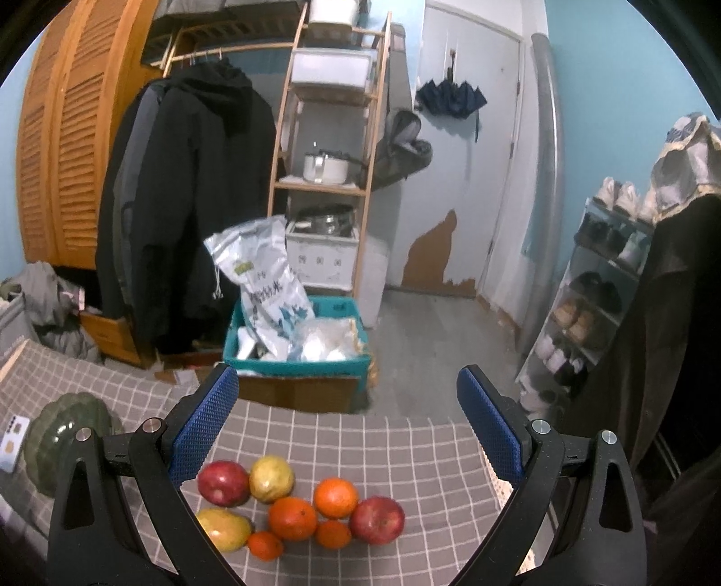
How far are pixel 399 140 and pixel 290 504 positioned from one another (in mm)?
930

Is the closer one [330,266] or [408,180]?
[330,266]

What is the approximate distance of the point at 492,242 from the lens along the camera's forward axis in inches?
66.86

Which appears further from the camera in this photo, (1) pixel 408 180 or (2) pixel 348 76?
(1) pixel 408 180

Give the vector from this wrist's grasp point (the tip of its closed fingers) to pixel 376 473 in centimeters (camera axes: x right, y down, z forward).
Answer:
(4.4, 25.3, 24.5)

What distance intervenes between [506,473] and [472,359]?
4.392 feet

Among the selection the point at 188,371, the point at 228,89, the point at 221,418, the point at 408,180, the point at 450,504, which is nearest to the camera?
the point at 221,418

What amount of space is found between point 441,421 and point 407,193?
54.27 inches

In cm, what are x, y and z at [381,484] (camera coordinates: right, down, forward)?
(5.2, 30.1, 35.6)

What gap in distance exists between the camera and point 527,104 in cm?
118.0

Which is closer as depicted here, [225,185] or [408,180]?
[225,185]

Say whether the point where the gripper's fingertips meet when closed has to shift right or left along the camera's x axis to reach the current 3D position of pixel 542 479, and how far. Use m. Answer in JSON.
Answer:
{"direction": "right", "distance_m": 0.046}

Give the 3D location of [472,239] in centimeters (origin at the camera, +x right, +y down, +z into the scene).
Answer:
(81.5, -34.7, 168.6)

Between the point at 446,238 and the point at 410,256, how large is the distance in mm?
263

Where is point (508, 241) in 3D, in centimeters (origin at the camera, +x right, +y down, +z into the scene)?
(103.5, -32.2, 156.6)

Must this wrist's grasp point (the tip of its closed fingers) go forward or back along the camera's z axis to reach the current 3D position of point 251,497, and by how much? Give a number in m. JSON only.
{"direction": "forward", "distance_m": 0.176}

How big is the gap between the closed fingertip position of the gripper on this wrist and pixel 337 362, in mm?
506

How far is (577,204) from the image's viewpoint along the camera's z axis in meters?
0.974

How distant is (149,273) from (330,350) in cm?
49.9

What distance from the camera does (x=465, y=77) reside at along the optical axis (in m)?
1.193

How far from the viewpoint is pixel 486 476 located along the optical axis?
343 mm

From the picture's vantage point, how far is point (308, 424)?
42.6cm

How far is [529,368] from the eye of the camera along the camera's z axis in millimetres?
1057

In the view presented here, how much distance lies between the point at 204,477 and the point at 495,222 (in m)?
1.931

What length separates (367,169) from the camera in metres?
0.856

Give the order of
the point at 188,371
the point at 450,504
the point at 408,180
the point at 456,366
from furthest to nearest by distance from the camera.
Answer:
the point at 408,180 > the point at 456,366 > the point at 188,371 > the point at 450,504

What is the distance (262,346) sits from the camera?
2.188ft
